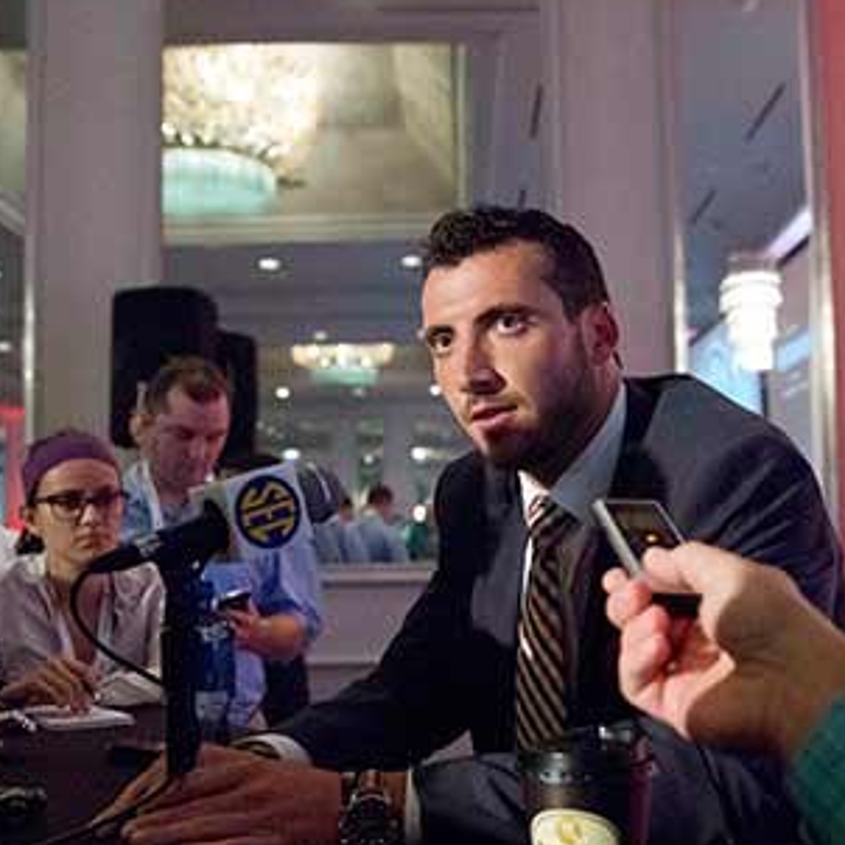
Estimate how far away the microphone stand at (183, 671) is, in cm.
126.0
